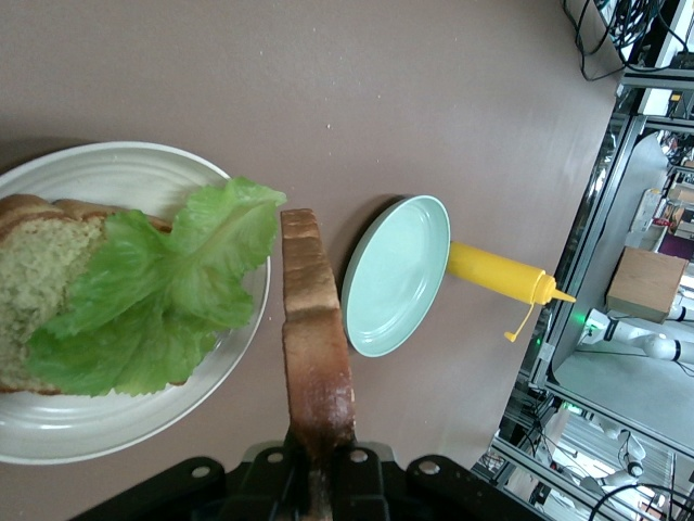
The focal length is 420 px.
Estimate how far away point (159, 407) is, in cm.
30.7
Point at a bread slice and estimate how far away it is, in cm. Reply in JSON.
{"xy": [49, 241], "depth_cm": 21.0}
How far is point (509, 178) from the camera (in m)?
0.737
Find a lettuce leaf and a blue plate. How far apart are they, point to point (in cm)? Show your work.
Lettuce leaf: at (155, 293), depth: about 24.6 cm
Blue plate: at (396, 268), depth: about 52.5 cm
Difference across the image: about 17.2 cm
Depth difference = 52.5 - 24.6 = 27.9 cm
Total distance = sqrt(difference across the image^2 + depth difference^2) = sqrt(17.2^2 + 27.9^2) = 32.8 cm
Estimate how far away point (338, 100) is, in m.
0.362
